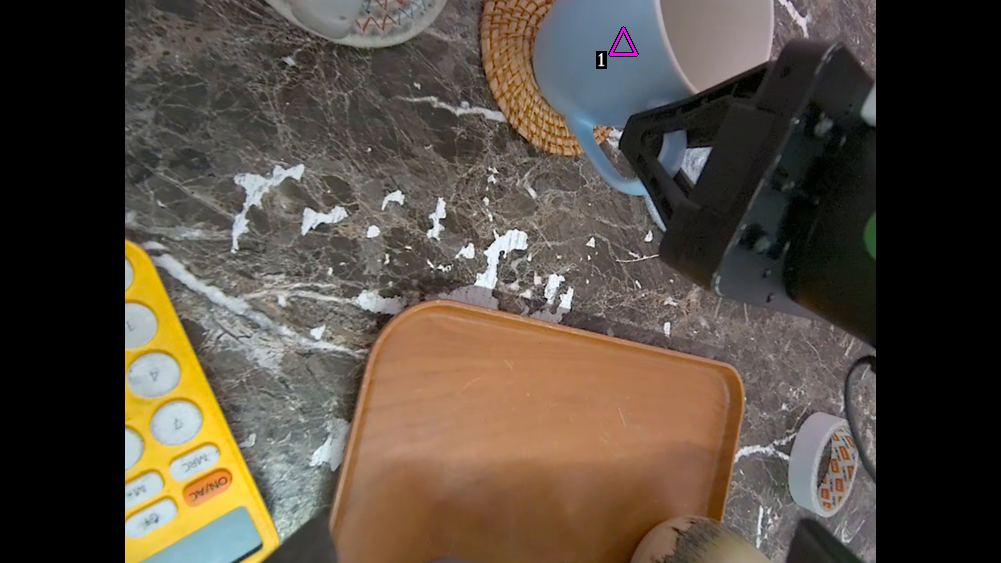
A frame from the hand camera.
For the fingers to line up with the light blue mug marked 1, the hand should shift 31 millimetres right.
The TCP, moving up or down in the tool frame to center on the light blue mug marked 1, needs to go 79 millimetres up.
